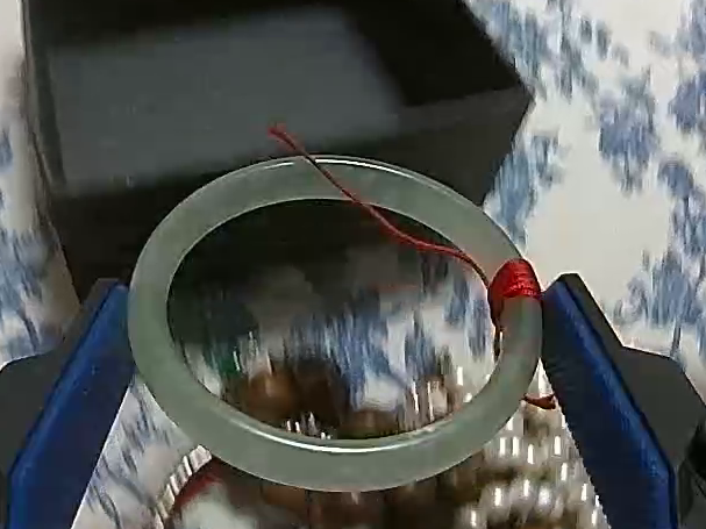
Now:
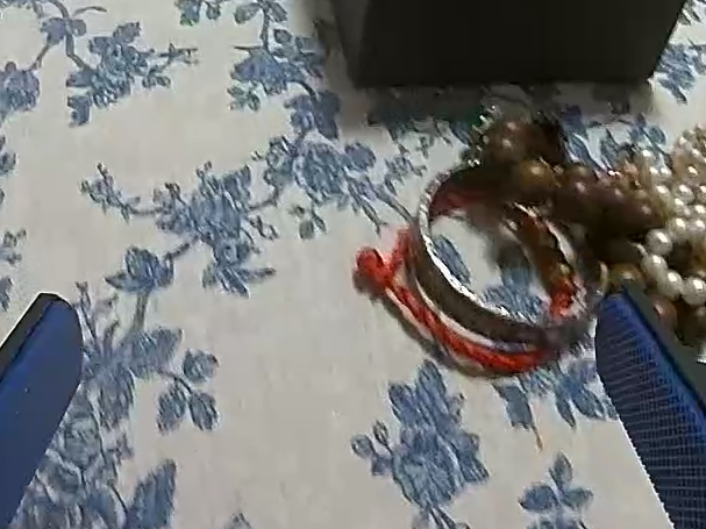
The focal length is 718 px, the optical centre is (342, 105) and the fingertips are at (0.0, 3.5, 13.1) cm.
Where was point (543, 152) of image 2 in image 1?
[314, 409]
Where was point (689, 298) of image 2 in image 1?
out of view
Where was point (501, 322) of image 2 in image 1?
out of view
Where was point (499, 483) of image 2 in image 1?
out of view
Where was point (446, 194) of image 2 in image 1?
[197, 474]
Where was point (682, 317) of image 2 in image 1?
out of view
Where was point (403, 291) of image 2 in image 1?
out of view
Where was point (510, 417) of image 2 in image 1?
out of view
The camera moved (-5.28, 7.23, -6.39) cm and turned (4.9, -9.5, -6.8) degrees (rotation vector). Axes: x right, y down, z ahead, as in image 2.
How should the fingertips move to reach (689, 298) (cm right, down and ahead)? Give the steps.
Same point in image 1: out of view, so can't triangulate
Depth by eye: about 17.9 cm
Right of the camera: about 9.7 cm
Down from the camera: about 5.4 cm
From the fingertips = (right, down, depth) - fingertips = (9.7, 5.4, 17.9) - (0.0, 3.5, 13.1) = (9.7, 1.9, 4.8) cm
Would closing now pinch that exact spot? no
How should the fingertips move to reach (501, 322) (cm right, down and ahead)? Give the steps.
Same point in image 1: out of view, so can't triangulate
Depth by eye: about 17.3 cm
Right of the camera: about 4.1 cm
Down from the camera: about 5.5 cm
From the fingertips = (right, down, depth) - fingertips = (4.1, 5.5, 17.3) - (0.0, 3.5, 13.1) = (4.1, 2.0, 4.2) cm
Would closing now pinch that exact spot? no
